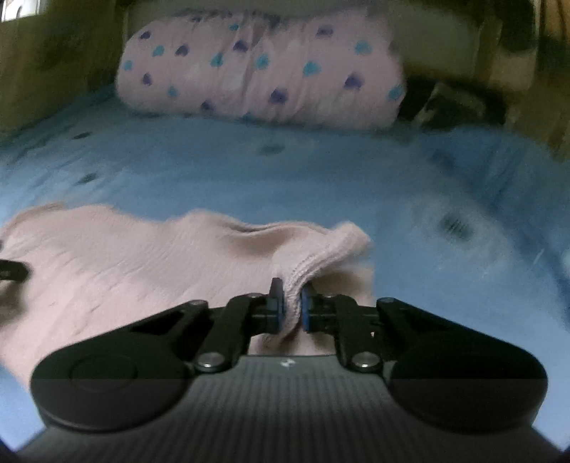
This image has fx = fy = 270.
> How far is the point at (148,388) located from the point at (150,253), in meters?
~0.226 m.
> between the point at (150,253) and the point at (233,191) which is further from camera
The point at (233,191).
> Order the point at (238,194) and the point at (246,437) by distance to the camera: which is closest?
The point at (246,437).
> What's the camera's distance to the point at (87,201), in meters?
~0.315 m.
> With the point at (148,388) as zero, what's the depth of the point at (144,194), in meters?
~0.297 m.
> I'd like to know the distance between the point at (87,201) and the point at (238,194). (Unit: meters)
~0.239 m.
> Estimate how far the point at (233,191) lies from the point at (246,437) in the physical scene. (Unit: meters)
~0.340 m.
